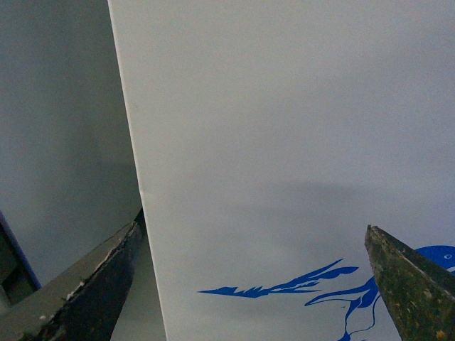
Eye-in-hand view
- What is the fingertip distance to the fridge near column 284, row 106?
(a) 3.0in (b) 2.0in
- a
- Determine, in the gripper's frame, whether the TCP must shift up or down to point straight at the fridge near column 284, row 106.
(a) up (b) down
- a
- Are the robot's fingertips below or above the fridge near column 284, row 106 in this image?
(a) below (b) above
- a
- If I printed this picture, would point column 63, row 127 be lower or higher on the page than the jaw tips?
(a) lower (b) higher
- b
